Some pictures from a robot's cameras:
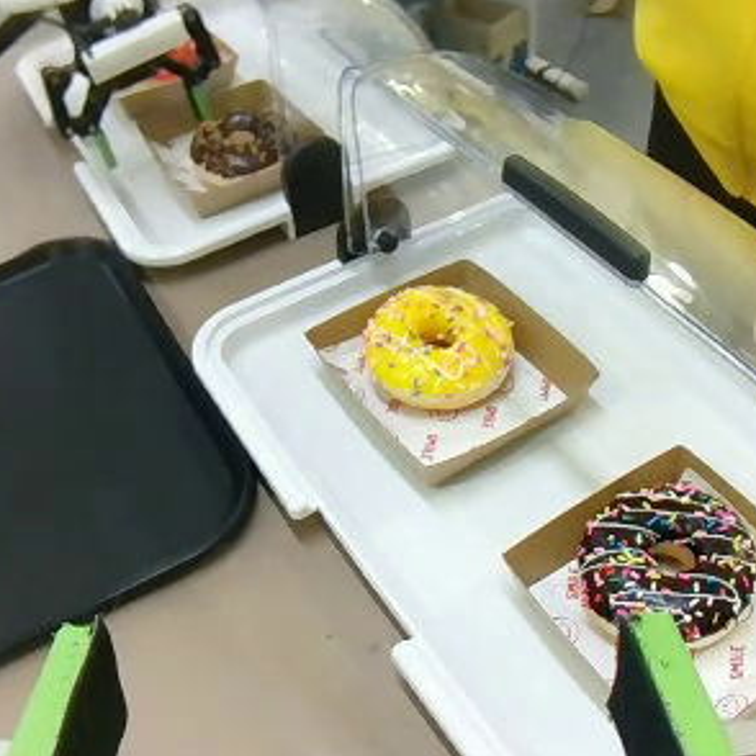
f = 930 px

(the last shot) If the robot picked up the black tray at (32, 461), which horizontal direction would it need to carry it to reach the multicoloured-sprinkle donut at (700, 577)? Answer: right
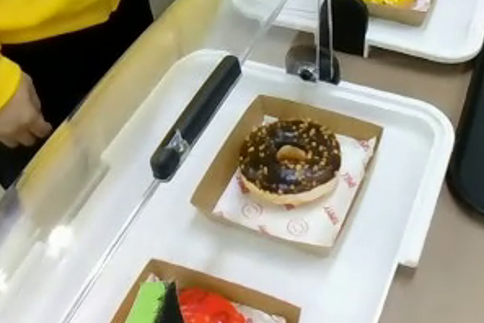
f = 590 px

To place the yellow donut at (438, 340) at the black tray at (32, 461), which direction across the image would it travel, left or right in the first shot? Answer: left
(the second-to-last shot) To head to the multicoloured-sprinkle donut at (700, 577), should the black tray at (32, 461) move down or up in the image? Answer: down
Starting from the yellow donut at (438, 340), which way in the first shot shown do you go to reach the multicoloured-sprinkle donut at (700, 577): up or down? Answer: down
